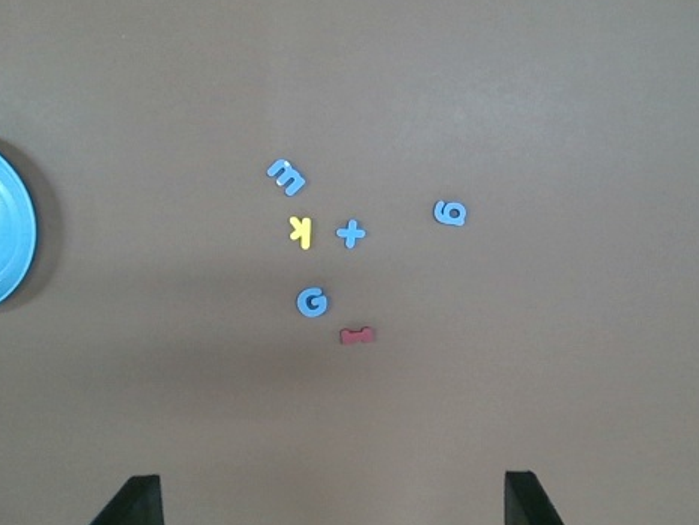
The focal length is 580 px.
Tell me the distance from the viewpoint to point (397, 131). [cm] Approximately 60.6 centimetres
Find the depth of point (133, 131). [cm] Approximately 62.1 centimetres
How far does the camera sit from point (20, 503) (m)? Approximately 0.696 metres
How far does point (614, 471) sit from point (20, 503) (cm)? Approximately 69.8 centimetres
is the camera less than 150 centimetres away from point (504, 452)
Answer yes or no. Yes
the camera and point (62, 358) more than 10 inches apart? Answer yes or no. Yes
